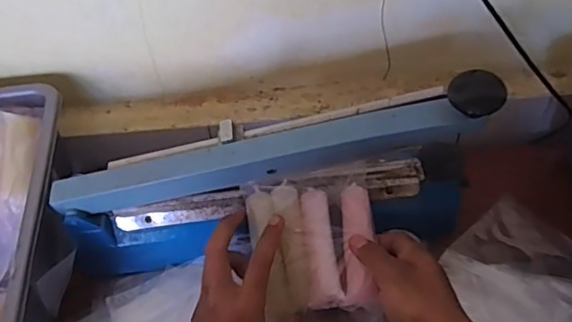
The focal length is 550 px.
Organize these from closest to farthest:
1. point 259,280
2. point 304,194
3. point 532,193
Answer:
point 259,280 < point 304,194 < point 532,193

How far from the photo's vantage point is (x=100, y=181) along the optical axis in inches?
20.65

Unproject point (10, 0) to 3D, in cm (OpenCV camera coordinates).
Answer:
(-27.7, -16.2, 55.5)

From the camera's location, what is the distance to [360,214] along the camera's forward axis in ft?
1.706

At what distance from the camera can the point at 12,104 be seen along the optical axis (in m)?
0.596

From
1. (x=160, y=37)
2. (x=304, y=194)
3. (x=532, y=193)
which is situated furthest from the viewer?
(x=532, y=193)

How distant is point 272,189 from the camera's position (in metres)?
0.527

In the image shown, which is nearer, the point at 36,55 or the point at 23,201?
the point at 23,201

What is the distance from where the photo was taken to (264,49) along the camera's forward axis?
0.627 metres

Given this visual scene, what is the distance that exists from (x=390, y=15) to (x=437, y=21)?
5.6cm

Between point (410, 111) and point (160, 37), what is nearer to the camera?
point (410, 111)

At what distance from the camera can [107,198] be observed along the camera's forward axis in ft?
1.715

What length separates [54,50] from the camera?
1.979ft

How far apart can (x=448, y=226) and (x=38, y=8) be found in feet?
1.562

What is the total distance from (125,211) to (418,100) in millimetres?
297

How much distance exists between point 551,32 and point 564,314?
0.999 feet

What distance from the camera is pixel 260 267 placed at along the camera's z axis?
1.570ft

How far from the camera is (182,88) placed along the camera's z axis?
649mm

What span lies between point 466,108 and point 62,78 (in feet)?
1.468

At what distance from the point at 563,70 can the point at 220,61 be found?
402 mm

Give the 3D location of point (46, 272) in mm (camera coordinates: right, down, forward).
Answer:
(-220, 103, 506)

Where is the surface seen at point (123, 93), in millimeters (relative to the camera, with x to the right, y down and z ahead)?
(-191, -80, 651)
